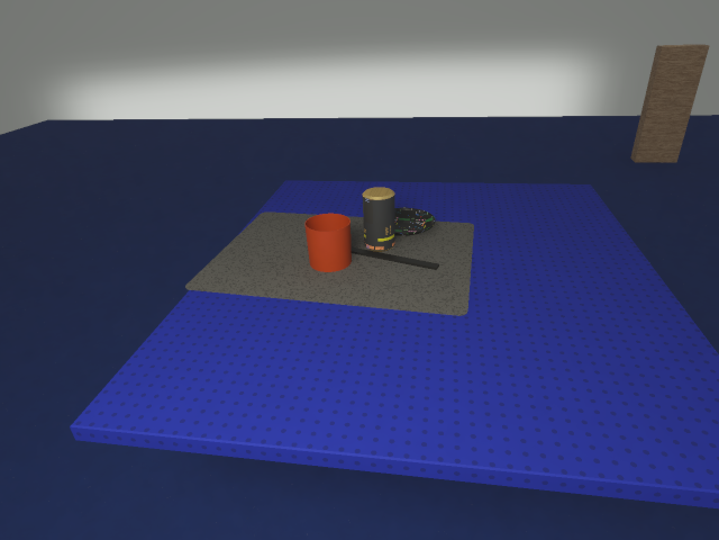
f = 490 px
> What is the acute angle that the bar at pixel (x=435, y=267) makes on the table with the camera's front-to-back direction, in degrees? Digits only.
62
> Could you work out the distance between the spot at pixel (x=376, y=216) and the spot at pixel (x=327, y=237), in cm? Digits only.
12.4
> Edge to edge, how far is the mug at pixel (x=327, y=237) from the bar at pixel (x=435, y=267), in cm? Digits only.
0.8
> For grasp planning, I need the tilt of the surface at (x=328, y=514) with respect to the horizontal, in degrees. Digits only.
0
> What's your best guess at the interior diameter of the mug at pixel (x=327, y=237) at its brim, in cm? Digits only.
8.6
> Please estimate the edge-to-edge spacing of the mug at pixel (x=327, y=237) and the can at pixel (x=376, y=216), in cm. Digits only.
4.5
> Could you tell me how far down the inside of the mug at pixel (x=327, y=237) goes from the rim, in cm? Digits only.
7.9
